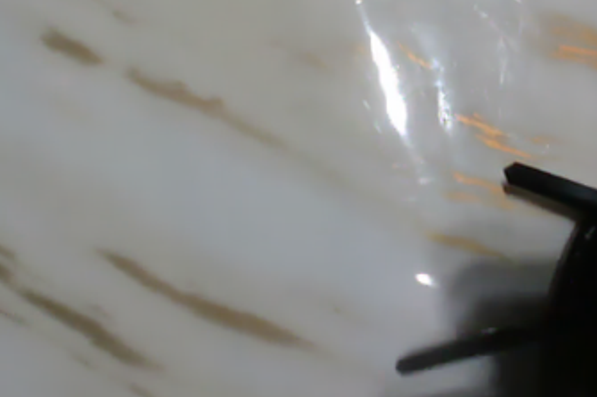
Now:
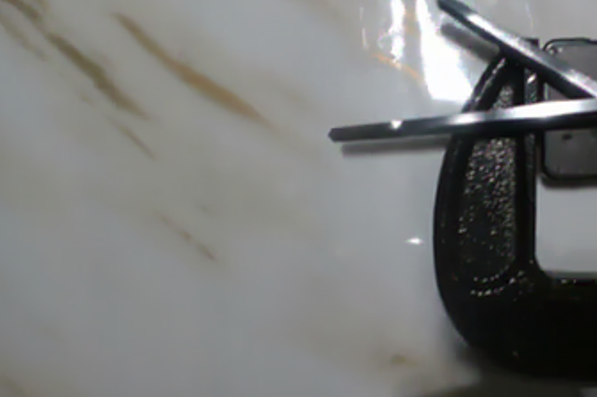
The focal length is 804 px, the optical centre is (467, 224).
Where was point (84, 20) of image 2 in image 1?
[63, 265]
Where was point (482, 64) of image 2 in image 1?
[563, 223]
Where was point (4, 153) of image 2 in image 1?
out of view
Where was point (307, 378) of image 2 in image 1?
out of view
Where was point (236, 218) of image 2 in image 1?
out of view
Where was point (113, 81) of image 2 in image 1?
[112, 332]
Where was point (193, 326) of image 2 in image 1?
out of view
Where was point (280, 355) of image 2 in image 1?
out of view
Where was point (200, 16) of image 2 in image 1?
[205, 233]
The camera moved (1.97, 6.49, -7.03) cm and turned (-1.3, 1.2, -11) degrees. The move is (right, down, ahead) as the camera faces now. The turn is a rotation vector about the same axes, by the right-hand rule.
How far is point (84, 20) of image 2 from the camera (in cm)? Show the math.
In image 1: (63, 265)
Lens distortion: small
Without the rotation = (63, 265) rotated by (1.3, -1.2, 11) degrees = (43, 167)
Parallax in y = 167 − 20 = 147 px
Pixels from centre = 167 − 224 = -57 px
Depth = (focal length × move down − pixels from centre × move ahead) ÷ parallax = (804 × 6.49 − (-57) × (-7.03)) ÷ 147 = (5217.96 − 400.71) ÷ 147 = 4817.25 ÷ 147 = 32.8 cm
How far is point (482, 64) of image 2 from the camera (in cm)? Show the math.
In image 1: (563, 223)
Lens distortion: small
Without the rotation = (563, 223) rotated by (1.3, -1.2, 11) degrees = (546, 222)
Parallax in y = 222 − 64 = 158 px
Pixels from centre = 222 − 224 = -2 px
Depth = (focal length × move down − pixels from centre × move ahead) ÷ parallax = (804 × 6.49 − (-2) × (-7.03)) ÷ 158 = (5217.96 − 14.06) ÷ 158 = 5203.9 ÷ 158 = 32.9 cm
